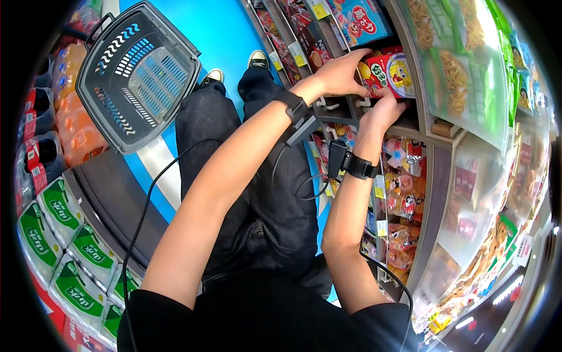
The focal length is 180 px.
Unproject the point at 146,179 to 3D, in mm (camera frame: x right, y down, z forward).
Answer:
(-770, -12, 736)

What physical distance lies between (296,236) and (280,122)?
0.837ft

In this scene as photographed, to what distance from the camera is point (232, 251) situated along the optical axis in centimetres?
36.1

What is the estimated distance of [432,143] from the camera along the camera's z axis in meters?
0.224

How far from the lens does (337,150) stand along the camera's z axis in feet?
1.049

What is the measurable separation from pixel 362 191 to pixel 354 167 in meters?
0.046

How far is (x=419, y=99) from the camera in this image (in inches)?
7.99

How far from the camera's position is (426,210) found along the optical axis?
1.001 feet

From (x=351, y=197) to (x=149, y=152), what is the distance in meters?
0.951

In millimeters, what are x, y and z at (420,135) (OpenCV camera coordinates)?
(226, -79, 243)

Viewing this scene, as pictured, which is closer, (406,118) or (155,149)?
(406,118)

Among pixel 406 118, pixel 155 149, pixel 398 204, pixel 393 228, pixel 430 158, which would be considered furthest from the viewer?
pixel 155 149

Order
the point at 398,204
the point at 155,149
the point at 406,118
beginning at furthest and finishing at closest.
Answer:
the point at 155,149 → the point at 398,204 → the point at 406,118

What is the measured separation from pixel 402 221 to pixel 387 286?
19.48 inches

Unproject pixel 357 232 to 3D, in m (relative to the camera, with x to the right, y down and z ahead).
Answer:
(0.135, 0.101, 0.331)

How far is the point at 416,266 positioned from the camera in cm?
41.9

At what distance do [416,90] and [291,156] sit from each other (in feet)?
0.899

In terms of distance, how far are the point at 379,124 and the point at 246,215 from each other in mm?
340

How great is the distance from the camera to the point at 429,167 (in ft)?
0.832

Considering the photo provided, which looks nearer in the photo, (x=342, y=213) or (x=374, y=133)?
(x=374, y=133)

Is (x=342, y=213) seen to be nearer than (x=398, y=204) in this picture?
Yes

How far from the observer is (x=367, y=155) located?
11.66 inches

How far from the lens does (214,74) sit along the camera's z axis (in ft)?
2.111
